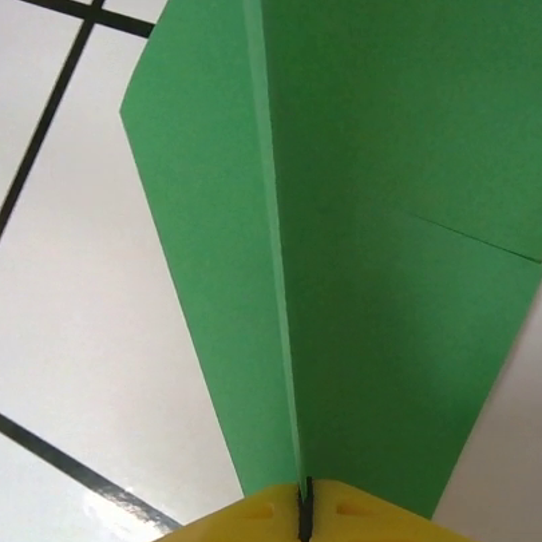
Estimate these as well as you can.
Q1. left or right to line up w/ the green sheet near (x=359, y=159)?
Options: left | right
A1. right

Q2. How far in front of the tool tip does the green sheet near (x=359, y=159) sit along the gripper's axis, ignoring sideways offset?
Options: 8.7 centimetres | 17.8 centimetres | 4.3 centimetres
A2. 4.3 centimetres

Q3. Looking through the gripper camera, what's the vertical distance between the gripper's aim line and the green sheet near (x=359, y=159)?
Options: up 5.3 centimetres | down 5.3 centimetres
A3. up 5.3 centimetres

